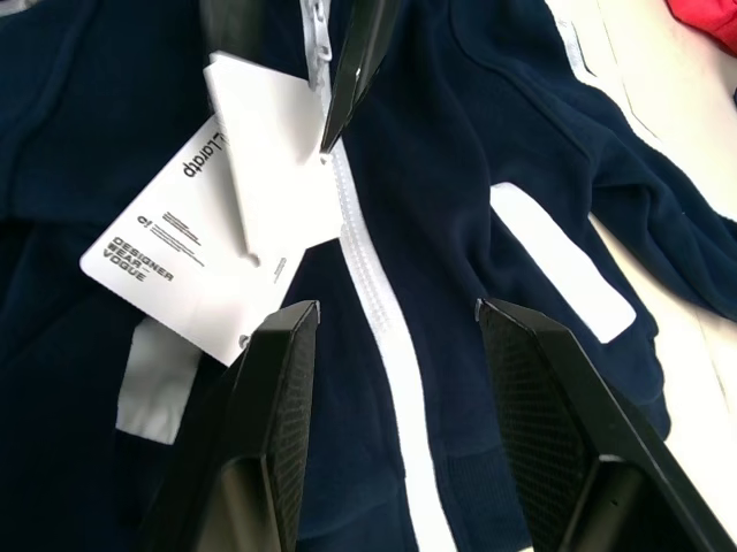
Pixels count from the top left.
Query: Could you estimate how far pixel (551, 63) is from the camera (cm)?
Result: 29.6 cm
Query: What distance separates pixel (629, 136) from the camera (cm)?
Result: 32.2 cm
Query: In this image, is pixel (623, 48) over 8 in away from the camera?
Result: yes
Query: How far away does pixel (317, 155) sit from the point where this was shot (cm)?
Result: 17.0 cm
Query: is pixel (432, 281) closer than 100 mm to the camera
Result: no
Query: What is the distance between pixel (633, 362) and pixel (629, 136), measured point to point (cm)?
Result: 18.2 cm
